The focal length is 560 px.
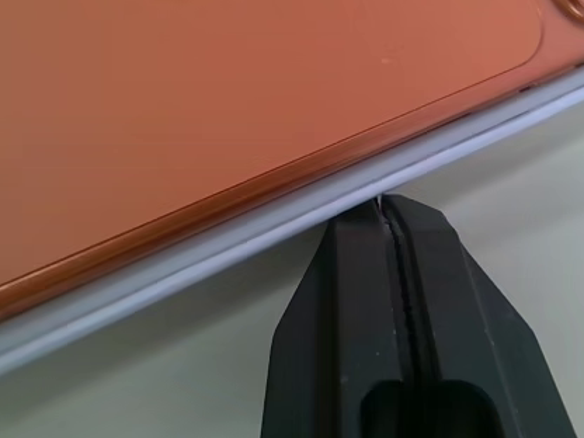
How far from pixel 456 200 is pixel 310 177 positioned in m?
0.036

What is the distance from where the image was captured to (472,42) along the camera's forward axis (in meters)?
0.087

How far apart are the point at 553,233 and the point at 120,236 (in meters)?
0.085

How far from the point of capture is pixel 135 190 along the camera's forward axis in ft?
0.250

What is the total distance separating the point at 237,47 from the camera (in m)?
0.080

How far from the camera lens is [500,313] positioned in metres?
0.066

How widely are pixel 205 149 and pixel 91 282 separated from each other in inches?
0.93

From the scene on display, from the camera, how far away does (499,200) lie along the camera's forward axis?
0.355ft

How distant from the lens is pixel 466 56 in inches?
3.42

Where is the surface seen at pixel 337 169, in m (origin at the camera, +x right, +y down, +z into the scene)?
(0.007, -0.008, 0.083)

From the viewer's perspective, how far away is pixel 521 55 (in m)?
0.090

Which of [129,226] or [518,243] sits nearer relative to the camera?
[129,226]

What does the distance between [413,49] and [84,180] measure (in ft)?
0.171

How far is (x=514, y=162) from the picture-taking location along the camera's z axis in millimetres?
109

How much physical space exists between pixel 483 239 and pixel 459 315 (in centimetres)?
4.7

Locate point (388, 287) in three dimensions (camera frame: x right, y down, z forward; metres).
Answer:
(0.012, 0.008, 0.068)

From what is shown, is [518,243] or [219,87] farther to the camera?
[518,243]

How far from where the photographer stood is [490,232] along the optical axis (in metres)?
0.107

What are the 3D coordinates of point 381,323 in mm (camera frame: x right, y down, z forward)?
(10, 12, 64)

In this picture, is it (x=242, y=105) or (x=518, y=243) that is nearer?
(x=242, y=105)
